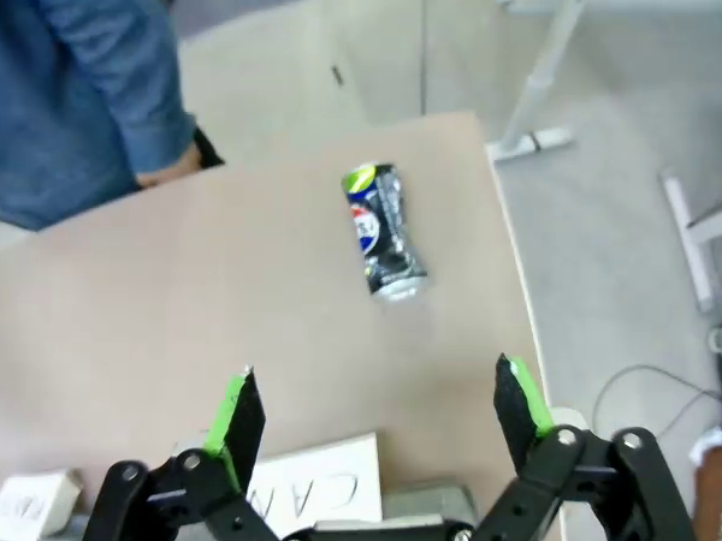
What is the distance between pixel <201, 7> and pixel <294, 88>, measured point to point, in millimetres? Digits only. Answer: 691
Pixel <99, 144>: how much farther than pixel <295, 527>, in millimetres? Digits only. Answer: 171
What's the z-distance of pixel <497, 158> from the camera, in millimetres? Digits only. Answer: 1271
